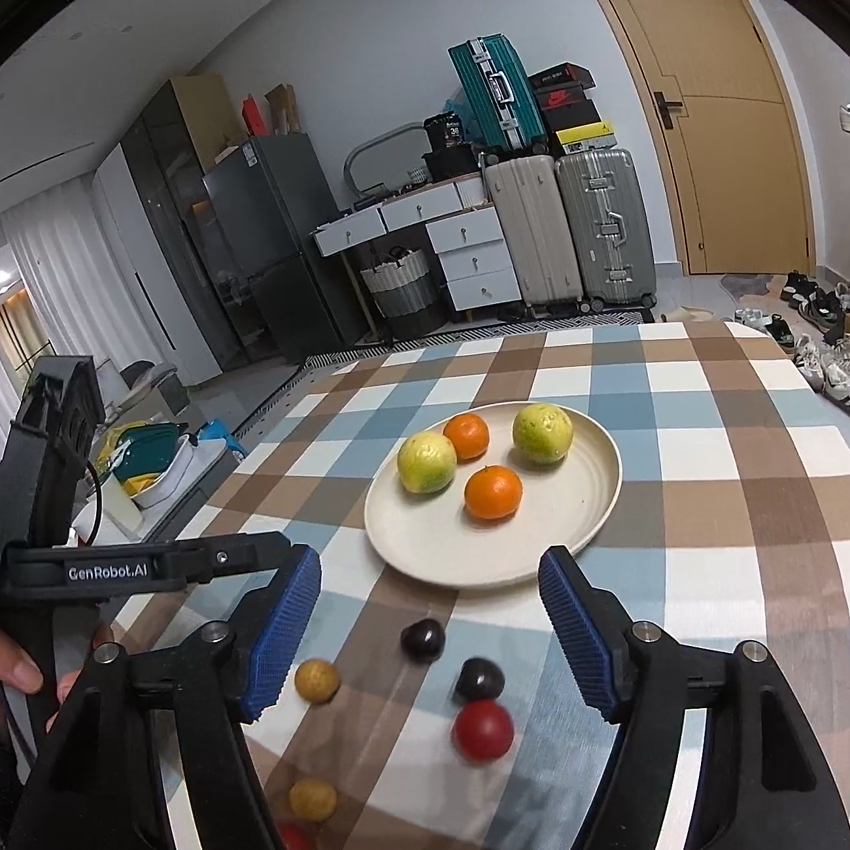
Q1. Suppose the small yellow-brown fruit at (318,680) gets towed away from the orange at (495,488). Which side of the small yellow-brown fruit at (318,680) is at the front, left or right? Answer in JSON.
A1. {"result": "left"}

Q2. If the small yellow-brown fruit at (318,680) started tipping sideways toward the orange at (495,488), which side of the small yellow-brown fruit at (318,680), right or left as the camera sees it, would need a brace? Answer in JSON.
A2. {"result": "right"}

